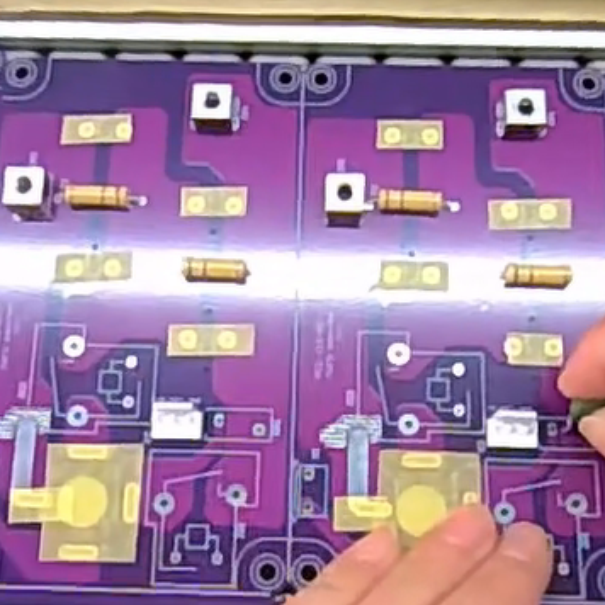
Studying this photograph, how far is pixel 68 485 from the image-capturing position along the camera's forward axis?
263 mm

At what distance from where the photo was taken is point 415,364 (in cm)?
26.7

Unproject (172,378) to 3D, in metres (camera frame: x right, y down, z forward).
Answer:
(-0.033, 0.019, 0.268)

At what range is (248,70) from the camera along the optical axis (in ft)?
0.939

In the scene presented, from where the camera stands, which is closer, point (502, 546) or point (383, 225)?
point (502, 546)

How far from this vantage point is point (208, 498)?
26.2cm

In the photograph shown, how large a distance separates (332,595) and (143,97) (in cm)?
13.9

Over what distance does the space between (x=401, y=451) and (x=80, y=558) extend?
3.24 inches

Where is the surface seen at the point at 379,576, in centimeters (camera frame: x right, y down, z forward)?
(1.8, 6.2, 24.3)

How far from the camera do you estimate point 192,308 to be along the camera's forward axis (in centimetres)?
27.0

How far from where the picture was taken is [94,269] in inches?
10.78

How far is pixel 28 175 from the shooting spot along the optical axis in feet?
0.884

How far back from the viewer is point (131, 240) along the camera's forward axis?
275 mm

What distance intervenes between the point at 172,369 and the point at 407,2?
0.116 meters

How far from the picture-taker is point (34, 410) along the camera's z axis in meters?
0.267

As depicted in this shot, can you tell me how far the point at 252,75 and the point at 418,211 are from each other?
0.198 ft

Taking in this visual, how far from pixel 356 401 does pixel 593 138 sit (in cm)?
9.6

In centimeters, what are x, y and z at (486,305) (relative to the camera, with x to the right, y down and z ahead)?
(4.8, 0.0, 27.0)

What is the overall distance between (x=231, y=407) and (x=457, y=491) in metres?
0.060
